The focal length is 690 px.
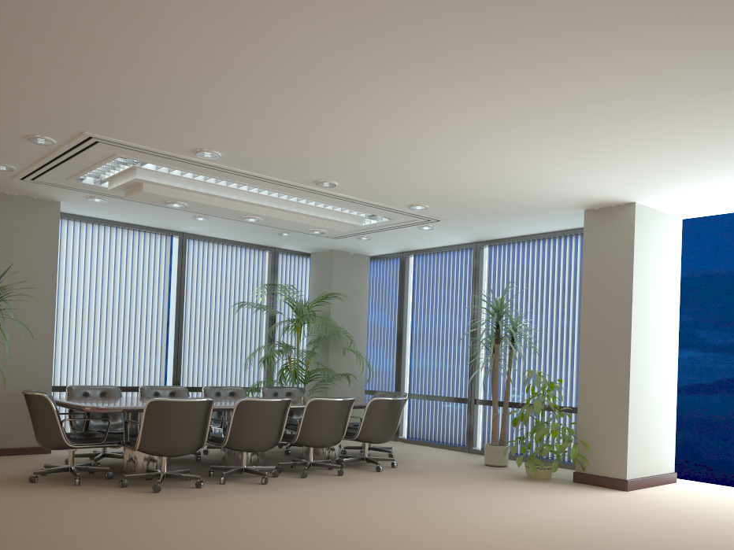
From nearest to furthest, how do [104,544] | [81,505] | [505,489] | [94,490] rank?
1. [104,544]
2. [81,505]
3. [94,490]
4. [505,489]

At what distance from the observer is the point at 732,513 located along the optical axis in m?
6.14

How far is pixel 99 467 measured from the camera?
657 centimetres

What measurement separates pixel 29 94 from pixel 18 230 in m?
3.60

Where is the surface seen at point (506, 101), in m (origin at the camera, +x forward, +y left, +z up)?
(4.86, -0.94, 1.16)

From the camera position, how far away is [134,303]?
9791 millimetres

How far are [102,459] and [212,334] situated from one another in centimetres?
309

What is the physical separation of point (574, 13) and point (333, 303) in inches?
310

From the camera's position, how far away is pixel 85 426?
7185 millimetres

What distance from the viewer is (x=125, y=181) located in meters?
7.04

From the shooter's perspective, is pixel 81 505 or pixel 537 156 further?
pixel 537 156

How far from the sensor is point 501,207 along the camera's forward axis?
26.0 feet

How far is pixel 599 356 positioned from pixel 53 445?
5616 millimetres

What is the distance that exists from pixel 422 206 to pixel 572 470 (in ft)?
12.3

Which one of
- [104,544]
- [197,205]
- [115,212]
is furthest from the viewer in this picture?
[115,212]

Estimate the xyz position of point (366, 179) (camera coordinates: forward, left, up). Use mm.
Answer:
(6986, 5, 929)

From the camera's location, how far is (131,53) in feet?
14.2

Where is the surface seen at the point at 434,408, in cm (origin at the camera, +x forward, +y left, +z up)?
(1050, -103, -205)

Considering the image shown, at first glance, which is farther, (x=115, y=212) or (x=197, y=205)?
(x=115, y=212)

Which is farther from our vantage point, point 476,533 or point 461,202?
point 461,202

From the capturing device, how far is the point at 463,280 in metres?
10.4

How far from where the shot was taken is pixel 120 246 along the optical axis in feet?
31.9

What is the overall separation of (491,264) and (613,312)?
2806mm
